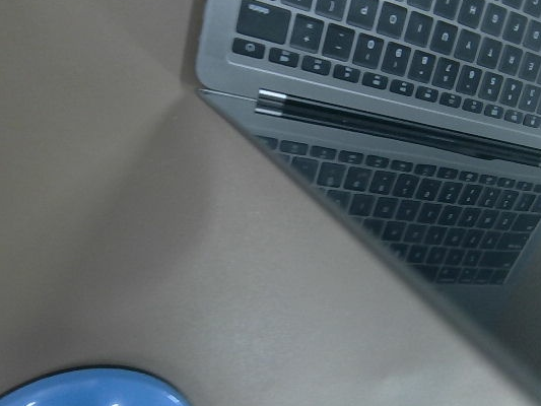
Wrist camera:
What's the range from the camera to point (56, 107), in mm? Around 209 mm.
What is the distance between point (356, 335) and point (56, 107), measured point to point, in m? Straight line: 0.233 m.
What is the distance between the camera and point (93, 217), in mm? Maybe 231 mm.
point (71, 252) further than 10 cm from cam Yes.
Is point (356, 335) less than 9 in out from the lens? No.
